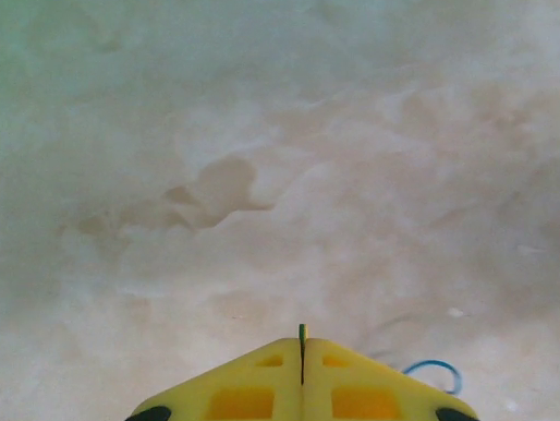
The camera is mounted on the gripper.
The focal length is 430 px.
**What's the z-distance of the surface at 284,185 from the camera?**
19.3 centimeters

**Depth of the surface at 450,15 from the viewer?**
22.0 centimeters

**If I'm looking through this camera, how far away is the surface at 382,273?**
19.9 centimeters

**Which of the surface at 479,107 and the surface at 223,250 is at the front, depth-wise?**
the surface at 223,250

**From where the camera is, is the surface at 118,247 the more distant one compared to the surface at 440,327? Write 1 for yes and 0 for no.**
0

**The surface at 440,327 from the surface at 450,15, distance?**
16.1 centimeters

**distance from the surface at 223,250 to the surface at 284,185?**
3.9 centimeters

